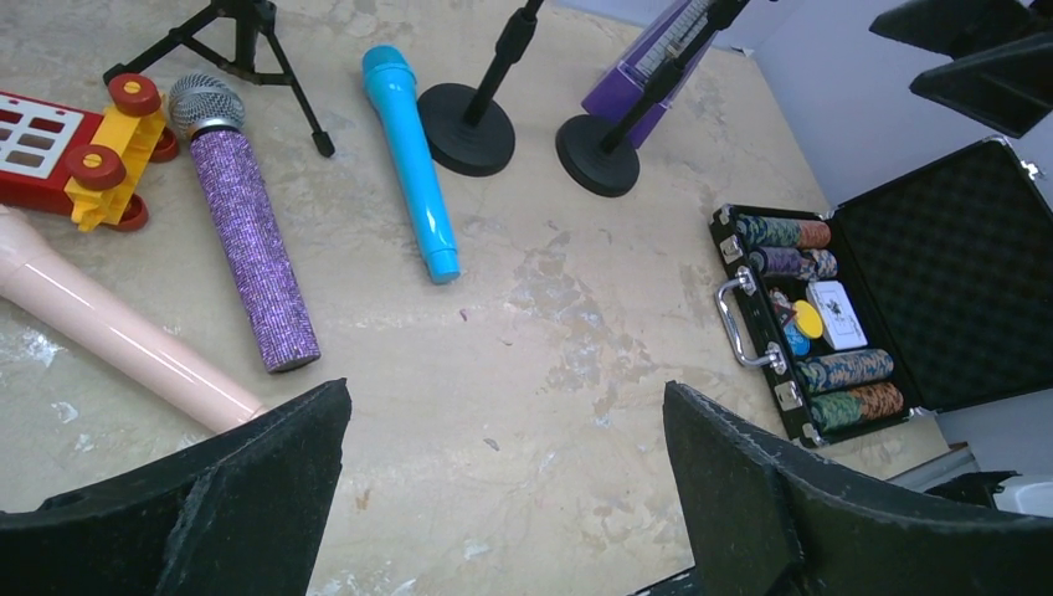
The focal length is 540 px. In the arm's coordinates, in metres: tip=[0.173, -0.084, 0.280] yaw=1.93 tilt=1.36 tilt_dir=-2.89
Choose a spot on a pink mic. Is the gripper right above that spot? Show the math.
Pink mic: pixel (45, 284)
Going straight down, the gripper lands at: (343, 505)
Error right in the image ≈ -0.192 m
Error up in the image ≈ 0.104 m
Image right, in the arm's axes = (cos(yaw), sin(yaw)) = (cos(1.93), sin(1.93)) = (-0.352, 0.936)
Image up, in the arm's axes = (-sin(yaw), cos(yaw)) = (-0.936, -0.352)
Move = error right × image right + error up × image up = -0.192 × (-0.352, 0.936) + 0.104 × (-0.936, -0.352) = (-0.030, -0.216) m
Target = tip + move = (0.173, -0.084) + (-0.030, -0.216) = (0.143, -0.300) m
Distance to move = √((-0.030)² + (-0.216)²) = 0.218 m
Lined up (within 0.02 m)? 0.218 ≥ 0.02, so no
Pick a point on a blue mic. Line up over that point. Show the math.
Blue mic: pixel (389, 77)
Going straight down, the gripper lands at: (343, 505)
Error right in the image ≈ -0.027 m, ignoring height (the point only appears right of the landing spot because of the viewpoint)
Error up in the image ≈ 0.360 m
Image right, in the arm's axes = (cos(yaw), sin(yaw)) = (cos(1.93), sin(1.93)) = (-0.352, 0.936)
Image up, in the arm's axes = (-sin(yaw), cos(yaw)) = (-0.936, -0.352)
Move = error right × image right + error up × image up = -0.027 × (-0.352, 0.936) + 0.360 × (-0.936, -0.352) = (-0.327, -0.152) m
Target = tip + move = (0.173, -0.084) + (-0.327, -0.152) = (-0.154, -0.236) m
Distance to move = √((-0.327)² + (-0.152)²) = 0.361 m
Already lined up (within 0.02 m)? 0.361 ≥ 0.02, so no
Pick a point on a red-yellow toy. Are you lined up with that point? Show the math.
Red-yellow toy: pixel (78, 154)
Going straight down, the gripper lands at: (343, 505)
Error right in the image ≈ -0.196 m
Error up in the image ≈ 0.180 m
Image right, in the arm's axes = (cos(yaw), sin(yaw)) = (cos(1.93), sin(1.93)) = (-0.352, 0.936)
Image up, in the arm's axes = (-sin(yaw), cos(yaw)) = (-0.936, -0.352)
Move = error right × image right + error up × image up = -0.196 × (-0.352, 0.936) + 0.180 × (-0.936, -0.352) = (-0.099, -0.247) m
Target = tip + move = (0.173, -0.084) + (-0.099, -0.247) = (0.074, -0.331) m
Distance to move = √((-0.099)² + (-0.247)²) = 0.266 m
Lined up (within 0.02 m)? 0.266 ≥ 0.02, so no
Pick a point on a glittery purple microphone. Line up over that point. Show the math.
Glittery purple microphone: pixel (206, 111)
Going straight down, the gripper lands at: (343, 505)
Error right in the image ≈ -0.148 m
Error up in the image ≈ 0.257 m
Image right, in the arm's axes = (cos(yaw), sin(yaw)) = (cos(1.93), sin(1.93)) = (-0.352, 0.936)
Image up, in the arm's axes = (-sin(yaw), cos(yaw)) = (-0.936, -0.352)
Move = error right × image right + error up × image up = -0.148 × (-0.352, 0.936) + 0.257 × (-0.936, -0.352) = (-0.188, -0.229) m
Target = tip + move = (0.173, -0.084) + (-0.188, -0.229) = (-0.015, -0.313) m
Distance to move = √((-0.188)² + (-0.229)²) = 0.296 m
Already lined up (within 0.02 m)? 0.296 ≥ 0.02, so no
